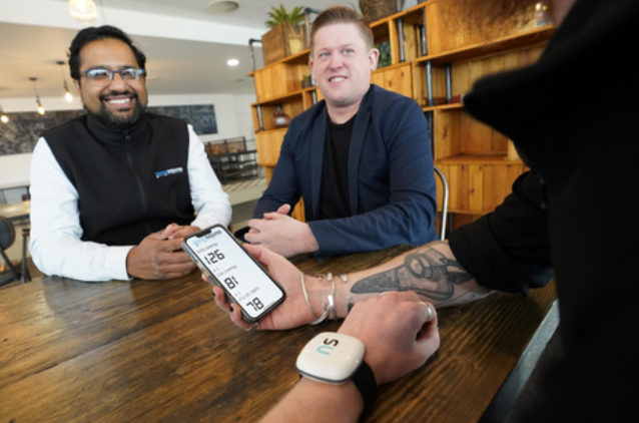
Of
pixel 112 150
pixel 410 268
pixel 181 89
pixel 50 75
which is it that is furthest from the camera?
pixel 181 89

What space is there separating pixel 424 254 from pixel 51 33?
19.8 feet

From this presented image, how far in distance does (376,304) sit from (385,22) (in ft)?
9.12

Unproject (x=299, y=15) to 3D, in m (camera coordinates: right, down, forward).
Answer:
(-0.22, -2.17, 3.84)

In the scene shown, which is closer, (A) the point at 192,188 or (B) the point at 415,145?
(B) the point at 415,145

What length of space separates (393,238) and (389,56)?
239cm

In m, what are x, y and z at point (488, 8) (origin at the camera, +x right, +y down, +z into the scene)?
(0.25, -0.29, 0.50)

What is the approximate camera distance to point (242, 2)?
195 inches

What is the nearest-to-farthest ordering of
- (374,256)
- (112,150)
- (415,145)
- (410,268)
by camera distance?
(410,268) < (374,256) < (415,145) < (112,150)

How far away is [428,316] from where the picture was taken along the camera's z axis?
544mm

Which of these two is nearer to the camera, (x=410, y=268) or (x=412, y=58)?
(x=410, y=268)

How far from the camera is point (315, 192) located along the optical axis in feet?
5.26

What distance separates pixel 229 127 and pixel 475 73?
42.7 feet

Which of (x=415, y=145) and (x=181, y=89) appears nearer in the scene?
(x=415, y=145)

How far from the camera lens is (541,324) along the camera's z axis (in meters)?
0.61

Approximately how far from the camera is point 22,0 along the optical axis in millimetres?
4148

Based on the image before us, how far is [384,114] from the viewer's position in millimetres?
1410

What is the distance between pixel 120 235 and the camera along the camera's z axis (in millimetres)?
1527

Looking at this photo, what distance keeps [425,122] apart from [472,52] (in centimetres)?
149

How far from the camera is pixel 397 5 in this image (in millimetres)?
2670

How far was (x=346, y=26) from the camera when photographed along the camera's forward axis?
1513 mm

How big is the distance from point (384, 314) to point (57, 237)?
1.31m

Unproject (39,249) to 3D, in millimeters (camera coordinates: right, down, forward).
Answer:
(-985, 132, 1216)
